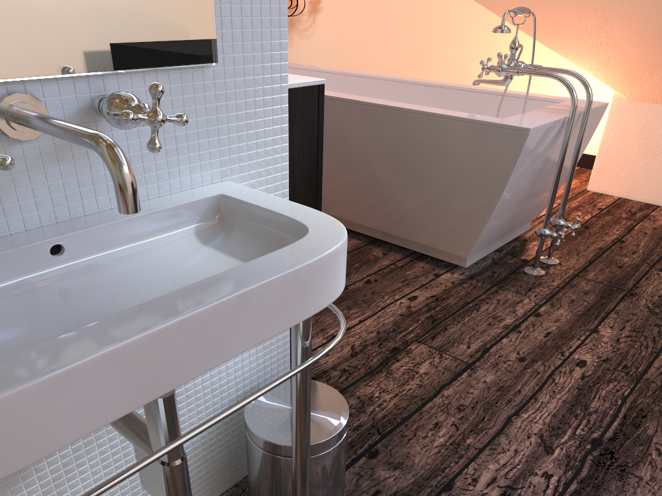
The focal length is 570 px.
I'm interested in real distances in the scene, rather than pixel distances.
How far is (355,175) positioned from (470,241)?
0.60 metres

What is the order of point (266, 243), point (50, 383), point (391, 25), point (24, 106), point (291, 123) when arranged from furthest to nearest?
point (391, 25)
point (291, 123)
point (266, 243)
point (24, 106)
point (50, 383)

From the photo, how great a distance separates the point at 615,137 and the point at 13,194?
3.40 metres

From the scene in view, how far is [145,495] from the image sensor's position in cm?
115

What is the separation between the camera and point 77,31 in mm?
713

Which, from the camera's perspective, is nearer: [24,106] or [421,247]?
[24,106]

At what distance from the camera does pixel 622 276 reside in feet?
8.02

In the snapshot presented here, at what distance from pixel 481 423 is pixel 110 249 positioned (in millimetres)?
1161

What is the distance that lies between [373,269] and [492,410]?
94 cm

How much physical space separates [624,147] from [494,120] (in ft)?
5.59

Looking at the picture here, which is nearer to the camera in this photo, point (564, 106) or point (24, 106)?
point (24, 106)

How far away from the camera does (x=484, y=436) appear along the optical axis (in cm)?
154

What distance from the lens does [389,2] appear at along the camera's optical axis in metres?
4.63

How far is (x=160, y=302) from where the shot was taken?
0.59m

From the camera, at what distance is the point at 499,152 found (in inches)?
80.7

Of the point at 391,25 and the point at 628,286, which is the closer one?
the point at 628,286

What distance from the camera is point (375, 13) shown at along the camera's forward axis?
4751 millimetres

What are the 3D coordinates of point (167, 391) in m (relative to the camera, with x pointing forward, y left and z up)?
(0.59, 0.17, -0.13)

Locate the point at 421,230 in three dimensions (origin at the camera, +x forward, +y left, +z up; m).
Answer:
(2.43, -0.39, 0.17)

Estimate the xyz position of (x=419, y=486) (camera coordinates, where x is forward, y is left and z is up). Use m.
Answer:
(1.39, -0.21, -0.52)

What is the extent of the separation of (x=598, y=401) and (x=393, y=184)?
3.85ft

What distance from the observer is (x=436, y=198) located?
2304 mm

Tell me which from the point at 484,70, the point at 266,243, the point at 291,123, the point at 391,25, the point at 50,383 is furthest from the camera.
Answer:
the point at 391,25
